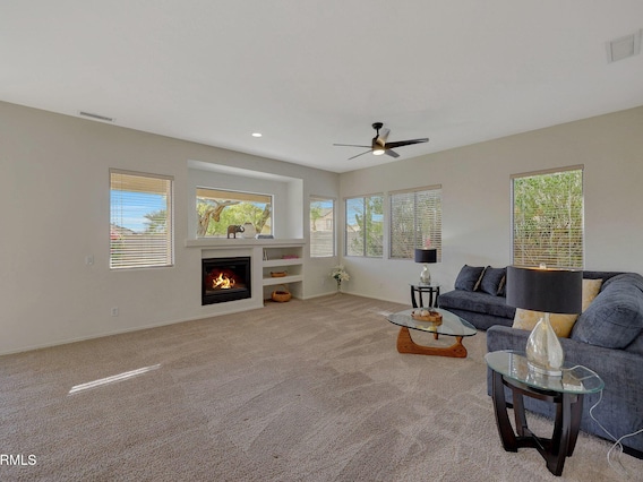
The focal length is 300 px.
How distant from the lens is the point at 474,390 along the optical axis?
2.74 metres

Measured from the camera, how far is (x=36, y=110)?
369cm

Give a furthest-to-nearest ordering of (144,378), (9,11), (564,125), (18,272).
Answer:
(564,125)
(18,272)
(144,378)
(9,11)

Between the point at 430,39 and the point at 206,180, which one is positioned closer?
the point at 430,39

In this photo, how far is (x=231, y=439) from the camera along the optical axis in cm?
208

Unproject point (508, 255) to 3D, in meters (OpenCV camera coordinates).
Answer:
(2.92, 0.22, 4.78)

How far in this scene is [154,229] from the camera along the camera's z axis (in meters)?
4.68

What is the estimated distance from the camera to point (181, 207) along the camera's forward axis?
4873 millimetres

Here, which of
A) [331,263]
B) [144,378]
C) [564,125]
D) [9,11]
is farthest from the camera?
[331,263]

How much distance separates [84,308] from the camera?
13.2 ft

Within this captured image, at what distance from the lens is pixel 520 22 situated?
2.22 meters

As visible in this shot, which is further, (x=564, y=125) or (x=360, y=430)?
(x=564, y=125)

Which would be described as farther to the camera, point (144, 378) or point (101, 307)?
point (101, 307)

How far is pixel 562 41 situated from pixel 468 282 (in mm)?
3301

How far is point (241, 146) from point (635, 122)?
213 inches

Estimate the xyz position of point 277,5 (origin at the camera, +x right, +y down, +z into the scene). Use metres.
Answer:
(-0.30, -1.59, 2.03)

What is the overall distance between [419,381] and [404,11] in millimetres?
3057

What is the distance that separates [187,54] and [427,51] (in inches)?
80.3

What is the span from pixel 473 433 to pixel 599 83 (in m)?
3.59

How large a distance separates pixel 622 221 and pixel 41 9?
612 cm

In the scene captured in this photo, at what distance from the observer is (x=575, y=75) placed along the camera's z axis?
2976 millimetres

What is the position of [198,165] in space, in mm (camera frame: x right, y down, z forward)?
(-2205, -1347, 5379)

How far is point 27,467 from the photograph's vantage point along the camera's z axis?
1.81 meters
